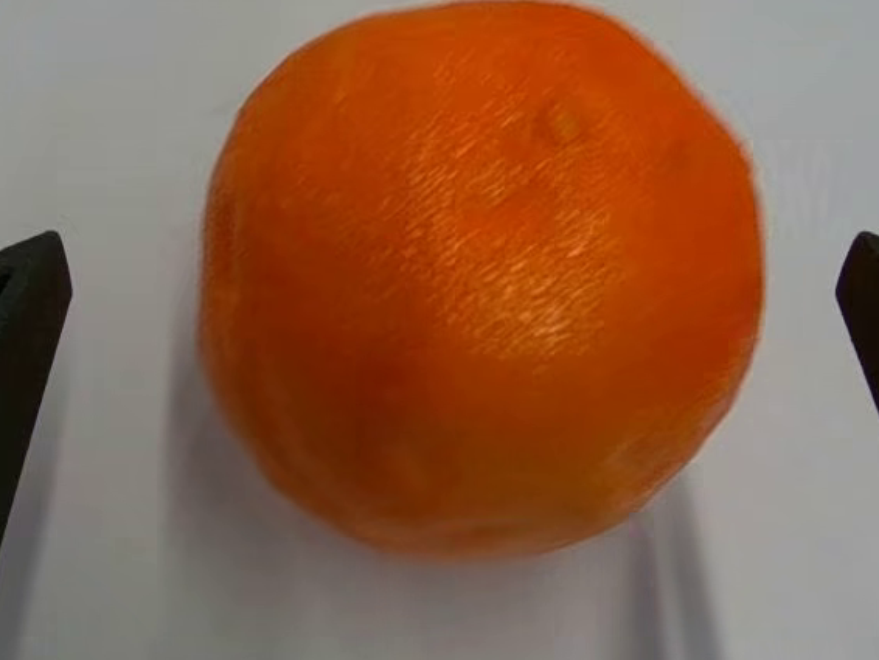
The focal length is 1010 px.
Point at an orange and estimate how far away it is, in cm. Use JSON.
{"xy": [483, 311], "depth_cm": 10.8}
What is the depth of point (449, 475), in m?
0.114
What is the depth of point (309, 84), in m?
0.122
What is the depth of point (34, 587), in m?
0.153
